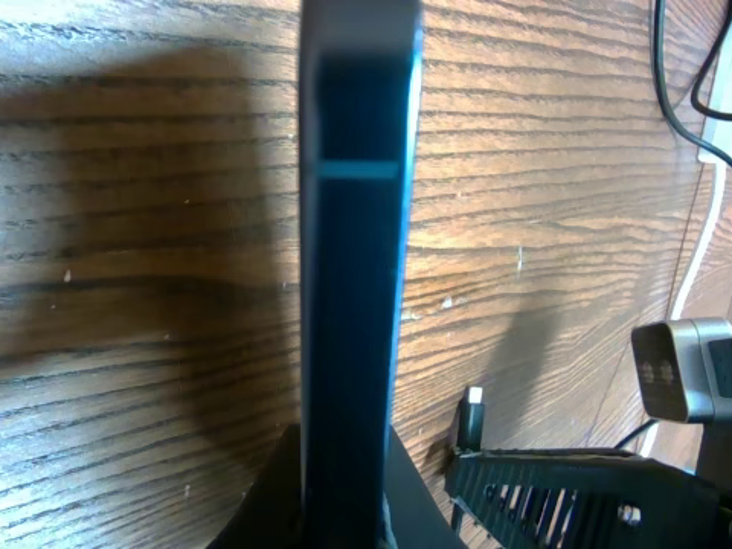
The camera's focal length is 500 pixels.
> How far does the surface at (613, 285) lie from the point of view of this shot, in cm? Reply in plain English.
The surface at (613, 285) is at a depth of 34.9 cm.
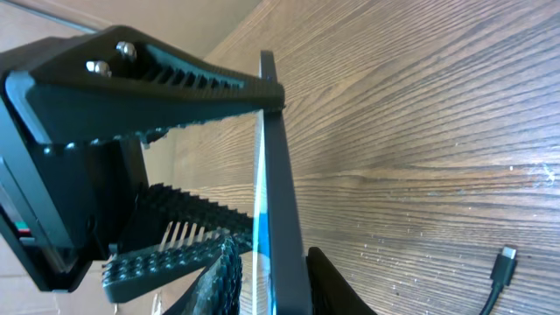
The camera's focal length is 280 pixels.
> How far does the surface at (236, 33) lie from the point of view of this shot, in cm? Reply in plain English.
The surface at (236, 33) is at a depth of 65.9 cm.
